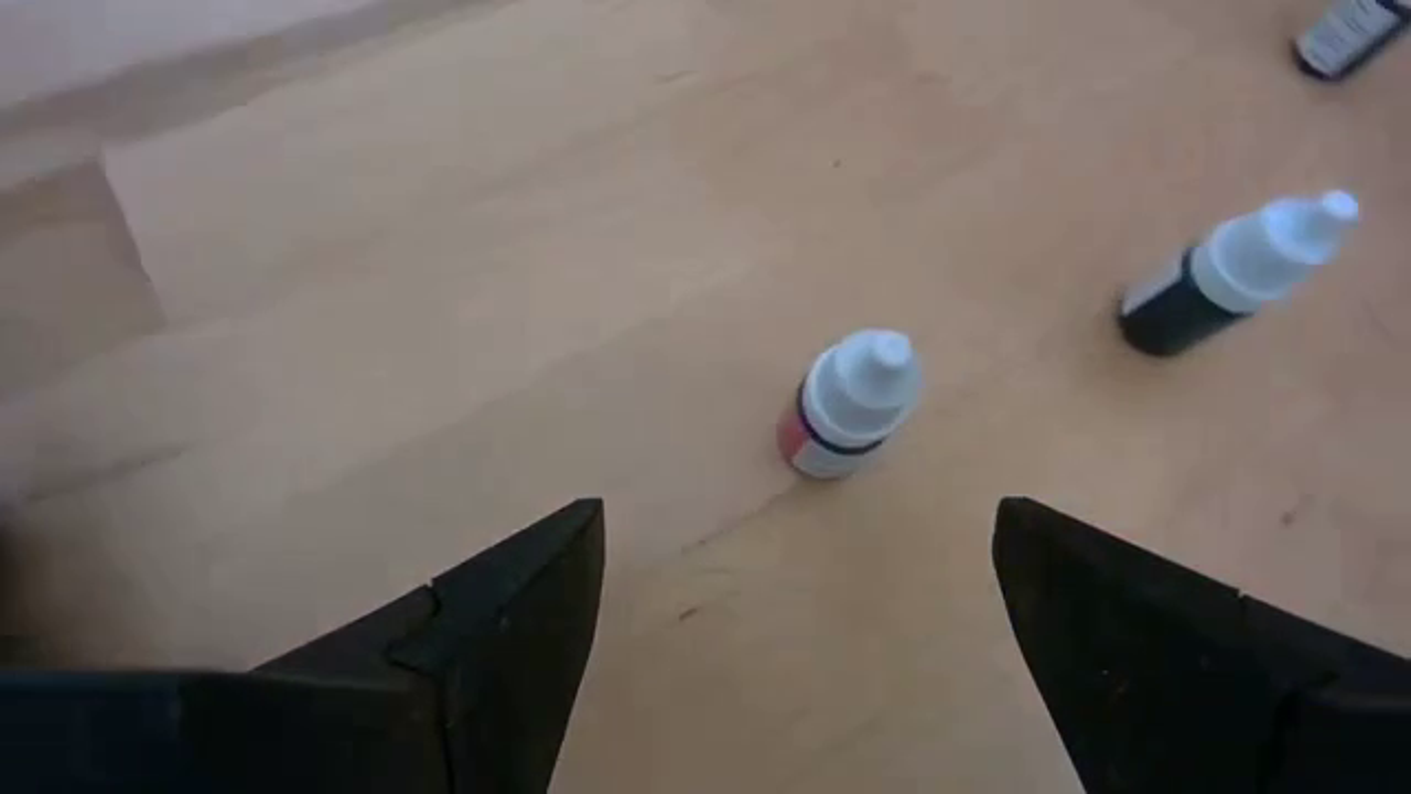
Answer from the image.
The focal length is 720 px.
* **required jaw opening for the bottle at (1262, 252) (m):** 0.017
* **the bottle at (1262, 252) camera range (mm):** 131
